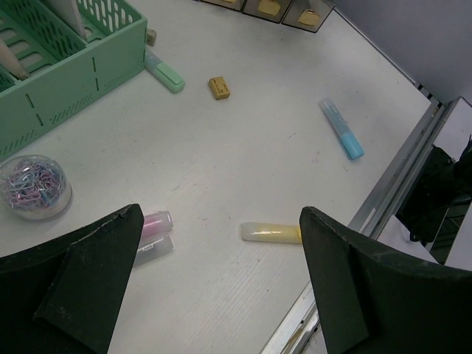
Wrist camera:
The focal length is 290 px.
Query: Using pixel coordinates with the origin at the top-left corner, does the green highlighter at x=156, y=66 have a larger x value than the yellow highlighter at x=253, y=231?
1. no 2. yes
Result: 1. no
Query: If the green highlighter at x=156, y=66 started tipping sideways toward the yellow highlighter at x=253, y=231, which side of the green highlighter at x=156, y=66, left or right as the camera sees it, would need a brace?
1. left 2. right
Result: 2. right
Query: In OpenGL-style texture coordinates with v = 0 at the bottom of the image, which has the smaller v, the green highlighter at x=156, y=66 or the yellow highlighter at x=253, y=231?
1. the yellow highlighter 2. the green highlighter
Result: 1. the yellow highlighter
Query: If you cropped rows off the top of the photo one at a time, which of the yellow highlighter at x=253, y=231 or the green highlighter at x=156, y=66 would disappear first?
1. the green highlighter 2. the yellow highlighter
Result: 1. the green highlighter
